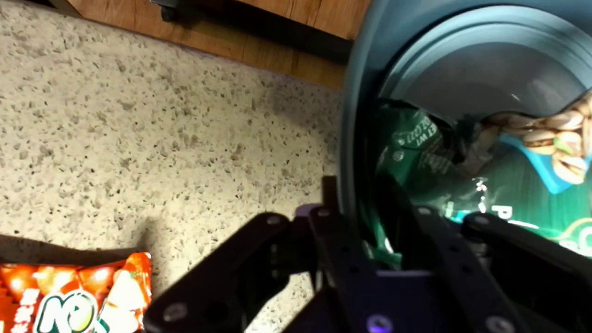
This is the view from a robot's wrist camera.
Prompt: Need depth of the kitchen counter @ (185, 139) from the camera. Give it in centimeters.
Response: 23.6

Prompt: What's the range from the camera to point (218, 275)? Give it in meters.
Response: 0.094

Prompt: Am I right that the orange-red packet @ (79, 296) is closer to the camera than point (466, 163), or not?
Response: No

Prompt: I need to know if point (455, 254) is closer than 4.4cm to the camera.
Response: No

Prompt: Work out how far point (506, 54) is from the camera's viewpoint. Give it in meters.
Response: 0.193

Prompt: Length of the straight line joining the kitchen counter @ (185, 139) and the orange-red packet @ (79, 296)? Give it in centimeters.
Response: 11.5

